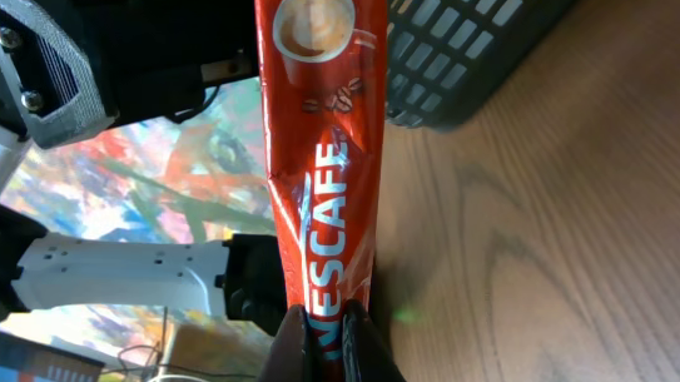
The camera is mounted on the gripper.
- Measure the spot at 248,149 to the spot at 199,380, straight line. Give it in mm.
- 852 mm.
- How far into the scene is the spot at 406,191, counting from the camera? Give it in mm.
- 502 mm.
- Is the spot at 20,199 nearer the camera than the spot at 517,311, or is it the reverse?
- The spot at 517,311.
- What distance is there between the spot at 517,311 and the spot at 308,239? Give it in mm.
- 274 mm.
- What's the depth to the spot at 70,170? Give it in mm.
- 1024 mm.
